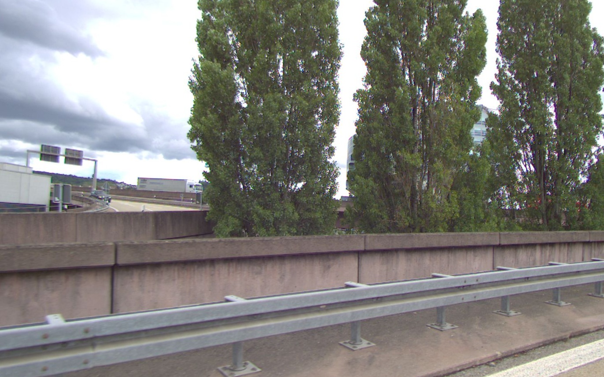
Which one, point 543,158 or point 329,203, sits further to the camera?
point 543,158

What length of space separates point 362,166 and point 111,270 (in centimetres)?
1785

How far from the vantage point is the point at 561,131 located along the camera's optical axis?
2286cm

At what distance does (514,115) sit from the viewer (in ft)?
81.1

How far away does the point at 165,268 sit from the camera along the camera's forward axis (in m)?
4.28

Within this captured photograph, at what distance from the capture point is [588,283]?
7.91 meters

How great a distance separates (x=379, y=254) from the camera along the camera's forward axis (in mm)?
5888

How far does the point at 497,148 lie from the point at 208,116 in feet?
55.0

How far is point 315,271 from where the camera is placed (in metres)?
5.27

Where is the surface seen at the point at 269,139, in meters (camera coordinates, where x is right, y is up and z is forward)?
(-1.09, 1.59, 14.87)

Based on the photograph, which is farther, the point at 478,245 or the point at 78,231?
the point at 78,231

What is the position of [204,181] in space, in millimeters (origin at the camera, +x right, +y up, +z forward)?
(-3497, 235, 15712)

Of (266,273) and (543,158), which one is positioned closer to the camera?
(266,273)

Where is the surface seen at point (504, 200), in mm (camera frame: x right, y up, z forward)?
(10685, -614, 22556)

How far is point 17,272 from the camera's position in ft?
11.8

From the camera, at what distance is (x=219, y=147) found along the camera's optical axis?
51.0 ft

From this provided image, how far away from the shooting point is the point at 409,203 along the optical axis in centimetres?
2079

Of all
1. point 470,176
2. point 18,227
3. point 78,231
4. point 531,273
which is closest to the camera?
point 531,273

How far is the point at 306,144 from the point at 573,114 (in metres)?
14.5

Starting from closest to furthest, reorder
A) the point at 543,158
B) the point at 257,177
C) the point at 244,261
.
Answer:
the point at 244,261 < the point at 257,177 < the point at 543,158

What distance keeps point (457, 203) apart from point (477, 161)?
2081 mm

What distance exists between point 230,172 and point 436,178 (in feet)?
29.8

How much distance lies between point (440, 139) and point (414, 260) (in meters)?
14.5
